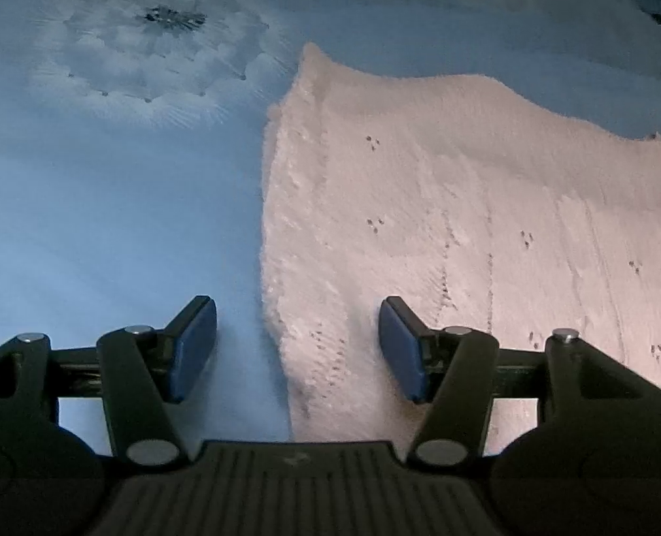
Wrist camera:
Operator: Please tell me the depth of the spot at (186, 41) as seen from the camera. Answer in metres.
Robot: Looks like 0.286m.
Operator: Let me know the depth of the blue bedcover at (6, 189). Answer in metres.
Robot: It's about 0.200m away.
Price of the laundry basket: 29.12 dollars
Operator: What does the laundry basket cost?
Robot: The laundry basket costs 29.12 dollars.
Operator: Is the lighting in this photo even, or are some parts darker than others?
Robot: The lighting is uneven, with the top right corner looking darker than the left side.
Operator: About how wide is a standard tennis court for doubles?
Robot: A doubles tennis court is about 11 metres wide.
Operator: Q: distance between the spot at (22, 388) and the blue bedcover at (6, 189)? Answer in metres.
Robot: Approximately 0.173m.
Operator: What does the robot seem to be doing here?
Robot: It seems to be reaching for a piece of soft fabric, perhaps to pick it up or fold it.
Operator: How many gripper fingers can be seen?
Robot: Two fingers
